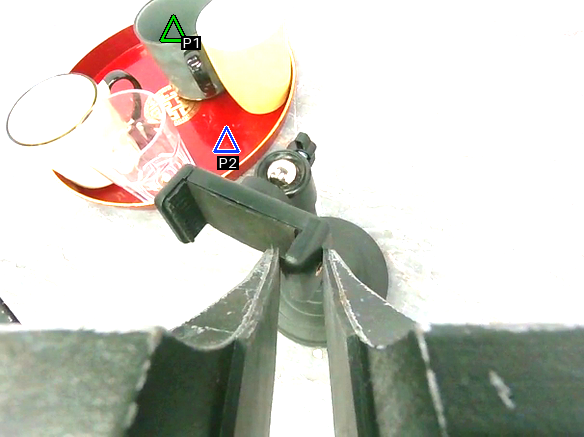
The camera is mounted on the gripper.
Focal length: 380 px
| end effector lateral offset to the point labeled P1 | Left 14.7 cm |
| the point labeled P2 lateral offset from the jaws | Left 8.4 cm |
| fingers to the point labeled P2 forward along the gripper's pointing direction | 24.5 cm |
